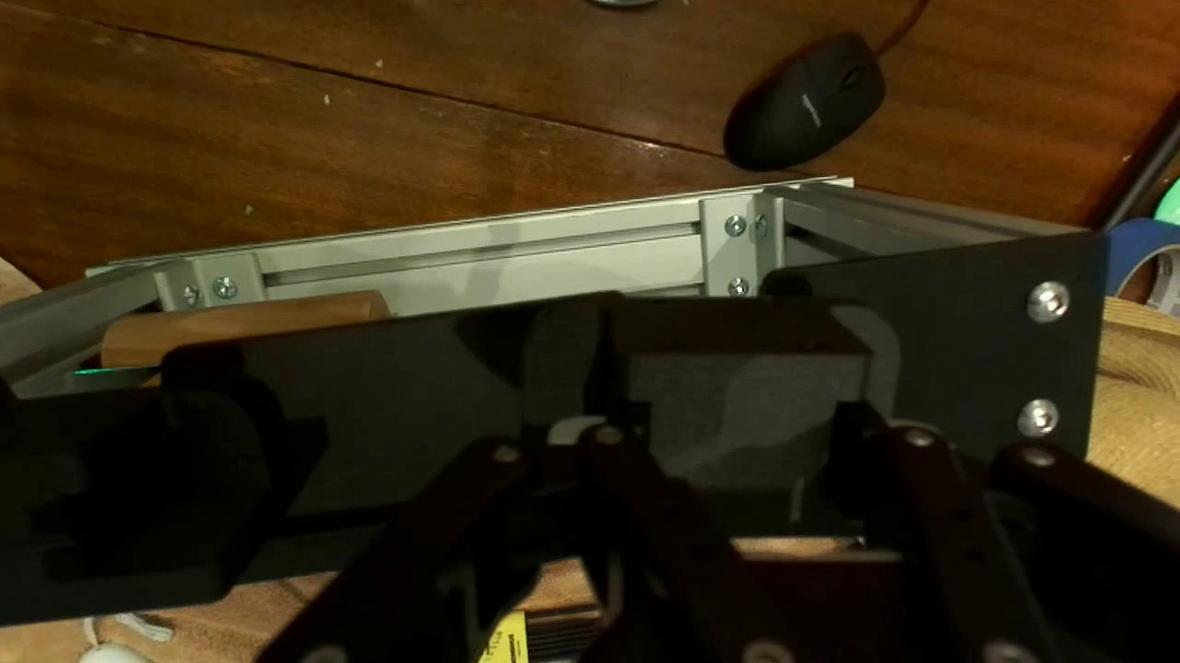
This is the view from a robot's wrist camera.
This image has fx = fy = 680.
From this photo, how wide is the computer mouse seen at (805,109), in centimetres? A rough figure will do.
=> That'd be about 6 centimetres.
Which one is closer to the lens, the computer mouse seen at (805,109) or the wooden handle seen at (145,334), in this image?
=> The wooden handle is nearer the lens.
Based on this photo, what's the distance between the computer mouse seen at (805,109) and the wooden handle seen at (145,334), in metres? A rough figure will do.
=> Around 0.38 metres.
